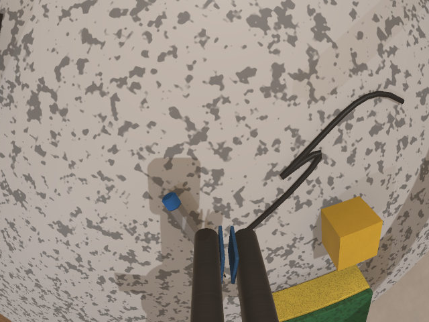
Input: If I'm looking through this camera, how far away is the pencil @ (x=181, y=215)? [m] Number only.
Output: 0.155
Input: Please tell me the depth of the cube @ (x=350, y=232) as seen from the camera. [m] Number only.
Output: 0.139
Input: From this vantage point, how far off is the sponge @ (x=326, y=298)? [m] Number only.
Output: 0.174
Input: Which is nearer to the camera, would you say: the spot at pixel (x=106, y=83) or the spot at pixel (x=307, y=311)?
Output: spot at pixel (x=106, y=83)
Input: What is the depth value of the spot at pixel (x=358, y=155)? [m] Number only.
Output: 0.154
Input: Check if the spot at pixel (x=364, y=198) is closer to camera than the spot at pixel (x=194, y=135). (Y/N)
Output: N.
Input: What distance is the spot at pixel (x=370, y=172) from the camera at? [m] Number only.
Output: 0.160
